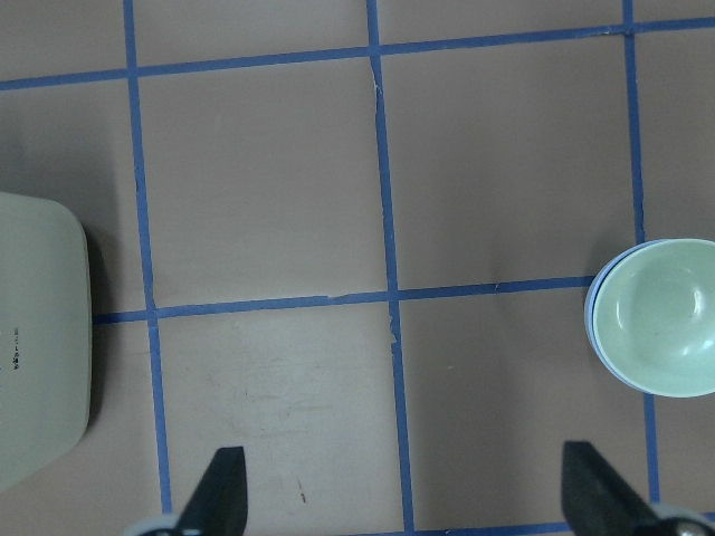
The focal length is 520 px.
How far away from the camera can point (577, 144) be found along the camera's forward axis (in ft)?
1.654

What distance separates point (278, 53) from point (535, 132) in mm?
260

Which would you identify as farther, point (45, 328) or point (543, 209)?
point (543, 209)

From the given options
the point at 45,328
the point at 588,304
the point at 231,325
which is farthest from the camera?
the point at 231,325

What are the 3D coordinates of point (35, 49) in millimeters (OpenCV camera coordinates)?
(-325, -213, 510)

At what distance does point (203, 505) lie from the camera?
12.1 centimetres

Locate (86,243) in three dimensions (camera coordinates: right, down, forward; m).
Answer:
(-0.280, -0.023, 0.522)

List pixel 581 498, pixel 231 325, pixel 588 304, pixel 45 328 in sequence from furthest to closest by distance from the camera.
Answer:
pixel 231 325 → pixel 588 304 → pixel 45 328 → pixel 581 498

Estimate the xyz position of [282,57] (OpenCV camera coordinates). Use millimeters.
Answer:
(-82, -202, 505)

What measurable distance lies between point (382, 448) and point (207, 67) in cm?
41.9

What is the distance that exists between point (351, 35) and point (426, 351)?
0.318m

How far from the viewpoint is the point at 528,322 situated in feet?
1.723

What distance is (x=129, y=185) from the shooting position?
520mm

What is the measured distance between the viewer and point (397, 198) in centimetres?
51.4

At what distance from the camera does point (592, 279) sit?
0.520 m

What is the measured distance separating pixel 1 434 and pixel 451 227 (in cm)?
41.8

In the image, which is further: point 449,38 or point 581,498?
point 449,38

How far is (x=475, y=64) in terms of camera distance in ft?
1.638

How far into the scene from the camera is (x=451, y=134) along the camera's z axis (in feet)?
1.663

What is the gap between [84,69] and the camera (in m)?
0.511

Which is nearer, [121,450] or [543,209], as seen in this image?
[543,209]

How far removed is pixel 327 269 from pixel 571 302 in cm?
24.6

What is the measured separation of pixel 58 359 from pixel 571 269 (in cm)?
48.8
